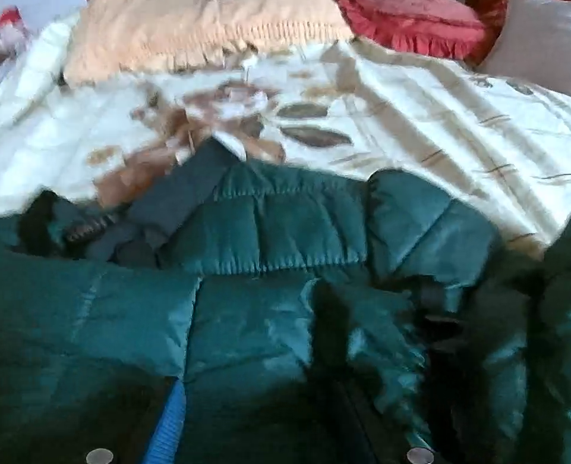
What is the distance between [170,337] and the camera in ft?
0.400

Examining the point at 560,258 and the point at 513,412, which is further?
the point at 560,258

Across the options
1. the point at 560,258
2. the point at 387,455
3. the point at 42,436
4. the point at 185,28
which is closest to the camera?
the point at 387,455

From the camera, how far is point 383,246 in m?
0.164

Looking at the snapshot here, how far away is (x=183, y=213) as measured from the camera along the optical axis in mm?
197

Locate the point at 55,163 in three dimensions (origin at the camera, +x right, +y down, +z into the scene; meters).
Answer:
(-0.248, -0.086, 0.342)

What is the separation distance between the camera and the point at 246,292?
0.442ft

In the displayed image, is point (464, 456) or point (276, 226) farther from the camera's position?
point (276, 226)

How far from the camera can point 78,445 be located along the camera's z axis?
9.3cm

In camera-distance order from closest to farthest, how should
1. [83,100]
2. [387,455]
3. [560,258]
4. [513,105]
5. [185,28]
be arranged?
[387,455], [560,258], [513,105], [83,100], [185,28]

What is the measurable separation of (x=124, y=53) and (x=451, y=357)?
0.839 metres

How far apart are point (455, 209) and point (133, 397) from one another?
17.4 centimetres

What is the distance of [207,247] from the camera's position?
0.180 meters

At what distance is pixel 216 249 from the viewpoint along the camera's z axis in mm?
179

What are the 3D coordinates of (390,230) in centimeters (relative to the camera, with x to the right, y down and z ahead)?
(5.0, -0.2, 16.8)

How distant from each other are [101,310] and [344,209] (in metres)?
0.123

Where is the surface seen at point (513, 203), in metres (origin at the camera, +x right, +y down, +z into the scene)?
(0.171, -0.028, 0.237)

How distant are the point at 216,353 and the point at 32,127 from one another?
1.775ft

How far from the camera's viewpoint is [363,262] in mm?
162

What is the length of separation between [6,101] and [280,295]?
0.881 metres

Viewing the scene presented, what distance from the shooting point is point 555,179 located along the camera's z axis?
0.862ft

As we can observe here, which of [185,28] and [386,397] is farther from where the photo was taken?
[185,28]

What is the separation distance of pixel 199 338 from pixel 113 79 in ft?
2.436
